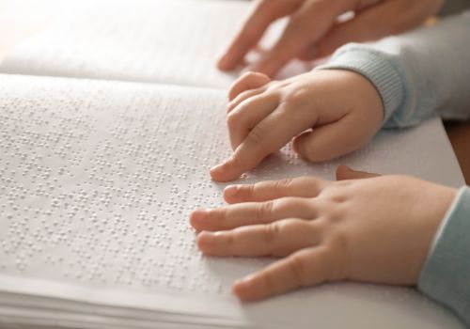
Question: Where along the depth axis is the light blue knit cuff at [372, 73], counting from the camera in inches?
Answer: approx. 16.5 inches

